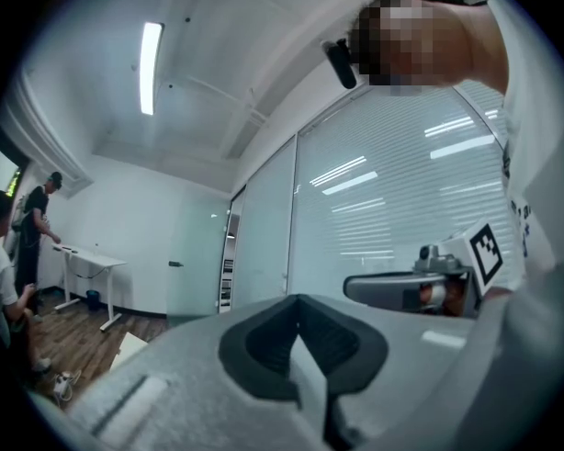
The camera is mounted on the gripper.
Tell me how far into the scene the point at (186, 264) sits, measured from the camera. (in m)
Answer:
about 2.002 metres
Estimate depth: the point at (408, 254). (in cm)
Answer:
about 37.1 centimetres
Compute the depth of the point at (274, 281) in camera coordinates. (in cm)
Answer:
about 92.6 centimetres
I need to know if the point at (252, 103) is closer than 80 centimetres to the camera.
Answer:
no
